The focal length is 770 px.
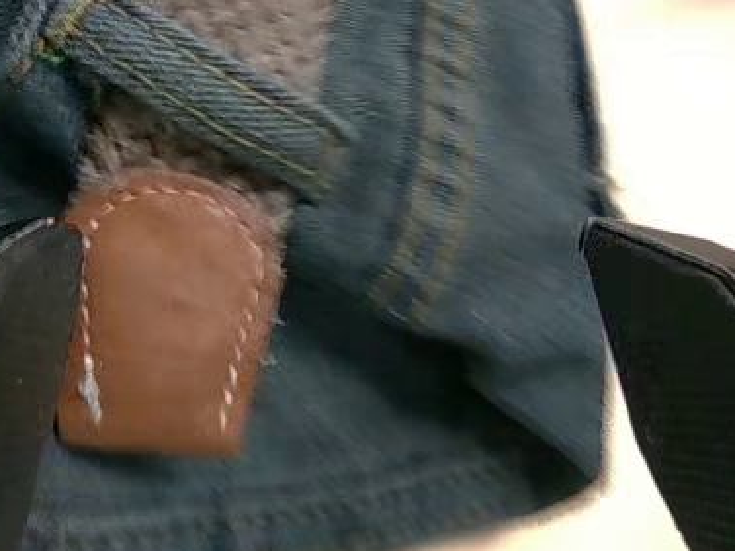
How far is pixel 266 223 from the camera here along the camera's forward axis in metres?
0.108

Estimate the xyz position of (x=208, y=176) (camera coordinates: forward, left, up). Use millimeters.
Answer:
(108, 23, 14)

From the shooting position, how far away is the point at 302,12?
0.389 ft

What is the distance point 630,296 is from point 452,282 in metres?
0.036

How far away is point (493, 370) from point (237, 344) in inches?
1.82

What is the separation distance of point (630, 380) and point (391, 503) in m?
0.052

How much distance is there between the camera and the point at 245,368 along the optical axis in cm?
10.4

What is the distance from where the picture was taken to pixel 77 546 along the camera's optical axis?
0.336ft

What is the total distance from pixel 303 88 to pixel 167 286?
37 millimetres

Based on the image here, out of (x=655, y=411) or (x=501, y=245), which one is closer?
(x=655, y=411)

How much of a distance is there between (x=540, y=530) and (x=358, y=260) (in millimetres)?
72

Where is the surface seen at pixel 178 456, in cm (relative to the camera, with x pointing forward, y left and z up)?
(11.2, 2.8, -2.6)

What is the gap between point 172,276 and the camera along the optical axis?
0.100 metres

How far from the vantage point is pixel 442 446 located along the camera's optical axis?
139 mm

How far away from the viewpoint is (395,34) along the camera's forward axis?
0.136m

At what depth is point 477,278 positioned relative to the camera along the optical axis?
12.9 centimetres

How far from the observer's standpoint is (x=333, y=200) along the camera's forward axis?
0.120 meters

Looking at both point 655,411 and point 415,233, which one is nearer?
point 655,411

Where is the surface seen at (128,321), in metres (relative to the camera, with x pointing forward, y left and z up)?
(0.098, 0.031, -0.006)

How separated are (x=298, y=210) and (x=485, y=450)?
0.057 metres
